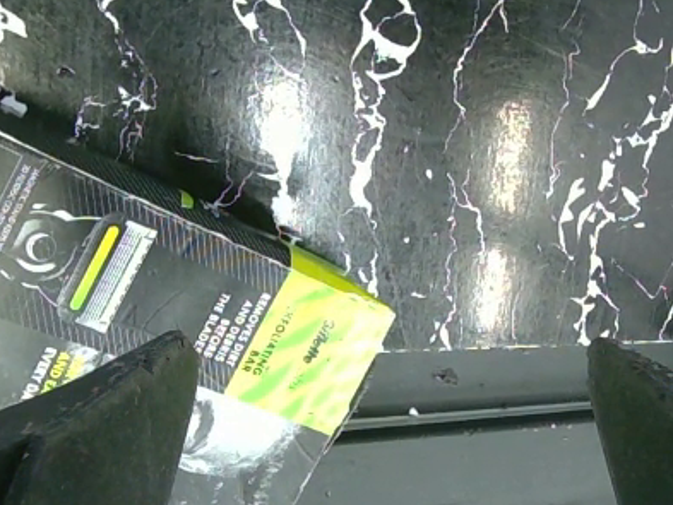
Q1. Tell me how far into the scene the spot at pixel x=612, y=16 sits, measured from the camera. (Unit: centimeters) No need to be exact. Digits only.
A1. 29

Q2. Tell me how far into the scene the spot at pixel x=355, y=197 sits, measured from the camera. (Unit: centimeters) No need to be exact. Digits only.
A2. 28

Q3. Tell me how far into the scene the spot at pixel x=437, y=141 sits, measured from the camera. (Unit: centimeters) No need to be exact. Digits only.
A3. 28

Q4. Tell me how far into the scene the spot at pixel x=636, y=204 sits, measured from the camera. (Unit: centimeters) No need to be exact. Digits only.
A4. 32

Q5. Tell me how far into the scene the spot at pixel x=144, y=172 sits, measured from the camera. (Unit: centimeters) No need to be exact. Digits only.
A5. 25

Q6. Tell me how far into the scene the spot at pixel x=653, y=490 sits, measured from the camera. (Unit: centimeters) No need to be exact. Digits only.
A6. 11

